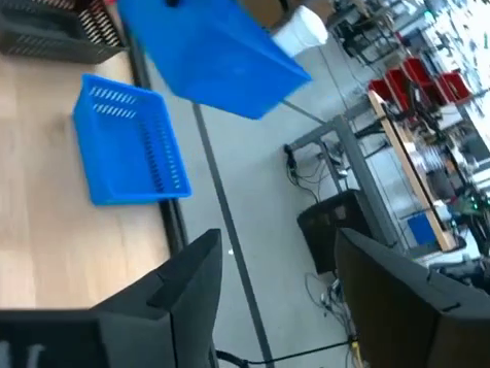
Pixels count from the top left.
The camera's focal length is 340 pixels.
Checking alignment with the blue basket at (127,140): does the arm go left or right? Reply in plain English.
To grasp the blue basket at (127,140), the jaws have to slide left.

What forward distance along the tool axis separates the fingertips from the blue basket at (127,140)? Reply in plain English.
Depth-wise, along the approach, the blue basket at (127,140) lies in front of the fingers by 33.3 centimeters.

